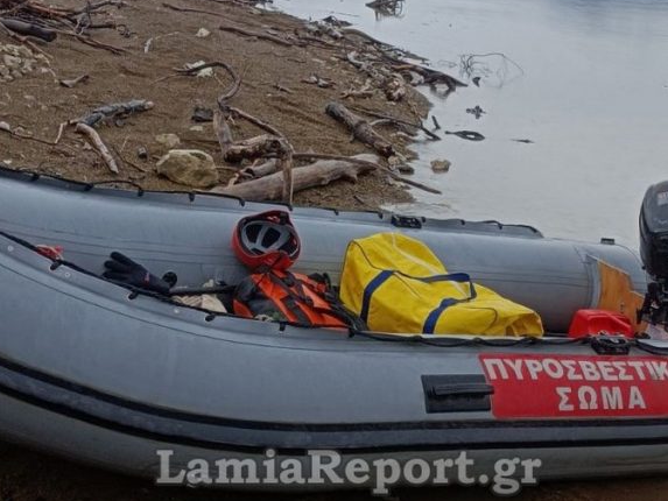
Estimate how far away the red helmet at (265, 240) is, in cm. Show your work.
Edge pixels: (230, 241), (301, 241)
Physical size ~ 28.2 cm
Size in the image = 301 - 230 = 71 px
Focal length ~ 930 px
Depth = focal length * physical size / size in the image = 930 * 28.2 / 71 = 369.4 cm
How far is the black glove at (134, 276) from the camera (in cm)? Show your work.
Edge pixels: (104, 261), (172, 288)
Physical size ~ 25.9 cm
Size in the image = sqrt((172 - 104)**2 + (288 - 261)**2) = 73 px
Depth = focal length * physical size / size in the image = 930 * 25.9 / 73 = 330.0 cm
